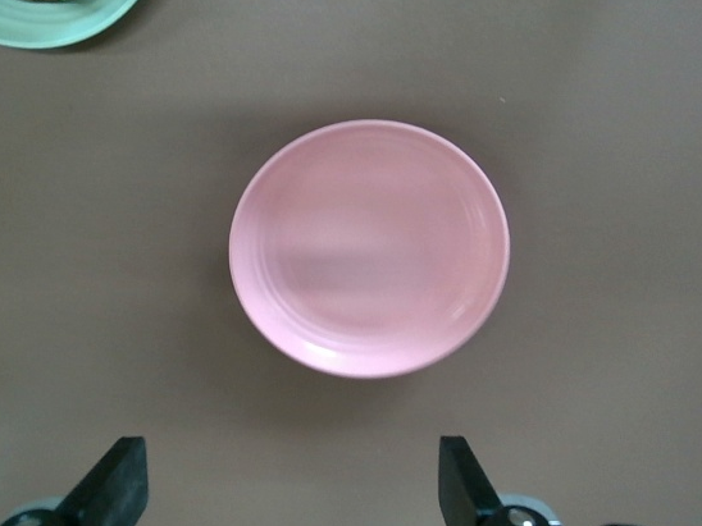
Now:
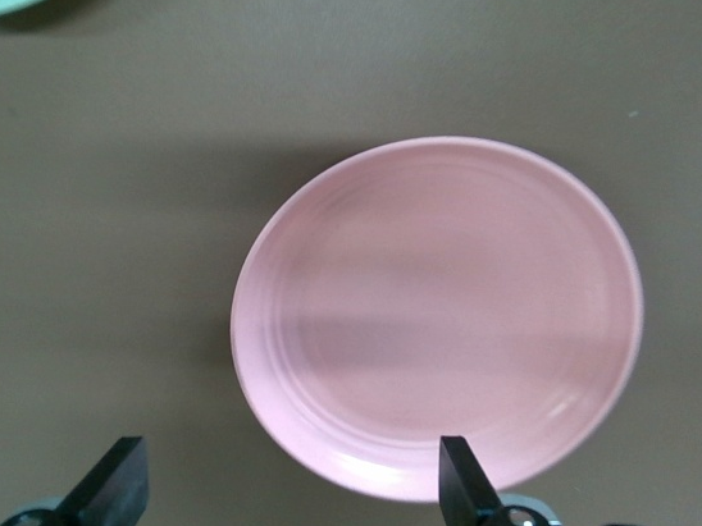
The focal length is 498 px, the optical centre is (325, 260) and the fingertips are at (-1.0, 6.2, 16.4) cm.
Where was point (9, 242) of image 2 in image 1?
[68, 199]
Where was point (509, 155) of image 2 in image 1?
[413, 133]
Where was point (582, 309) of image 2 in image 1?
[471, 242]
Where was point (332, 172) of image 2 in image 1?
[292, 146]
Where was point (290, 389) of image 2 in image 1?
[274, 302]
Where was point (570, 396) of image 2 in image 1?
[466, 301]
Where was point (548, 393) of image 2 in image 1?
[452, 300]
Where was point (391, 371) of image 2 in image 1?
[345, 287]
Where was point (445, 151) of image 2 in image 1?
[369, 130]
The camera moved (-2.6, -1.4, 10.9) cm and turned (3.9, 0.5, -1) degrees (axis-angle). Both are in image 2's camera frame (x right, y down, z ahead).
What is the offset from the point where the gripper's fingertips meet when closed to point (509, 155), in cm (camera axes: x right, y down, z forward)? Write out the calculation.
Same point in image 1: (413, 133)
Lens distortion: small
Corrected for the turn = (413, 133) rotated by (-3.9, -0.5, 1) degrees = (409, 170)
Disparity in x = 409 - 509 = -100 px
Pixels from centre = 409 - 325 = 84 px
Depth = (focal length * move right - pixels from centre * move ahead) / disparity = (498 * (-2.6) - 84 * 10.9) / (-100) = (-1294.8 - 915.6) / (-100) = -2210.4 / (-100) = 22.1 cm
Right of the camera = (x - centre x) * depth / focal length = (509 - 325) * 22.1 / 498 = 8.2 cm
Down from the camera = (y - centre y) * depth / focal length = (155 - 260) * 22.1 / 498 = -4.7 cm
From the fingertips = (right, down, depth) - fingertips = (8.2, -4.7, 22.1) - (-1.0, 6.2, 16.4) = (9.2, -10.9, 5.7) cm
Between the fingers? no
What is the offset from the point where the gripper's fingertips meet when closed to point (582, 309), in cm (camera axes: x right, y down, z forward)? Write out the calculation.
Same point in image 1: (471, 242)
Lens distortion: small
Corrected for the turn = (471, 242) rotated by (-3.9, -0.5, 1) degrees = (466, 278)
Disparity in x = 466 - 582 = -116 px
Pixels from centre = 466 - 325 = 141 px
Depth = (focal length * move right - pixels from centre * move ahead) / disparity = (498 * (-2.6) - 141 * 10.9) / (-116) = (-1294.8 - 1536.9) / (-116) = -2831.7 / (-116) = 24.4 cm
Right of the camera = (x - centre x) * depth / focal length = (582 - 325) * 24.4 / 498 = 12.6 cm
Down from the camera = (y - centre y) * depth / focal length = (309 - 260) * 24.4 / 498 = 2.4 cm
From the fingertips = (right, down, depth) - fingertips = (12.6, 2.4, 24.4) - (-1.0, 6.2, 16.4) = (13.6, -3.8, 8.0) cm
Between the fingers? no
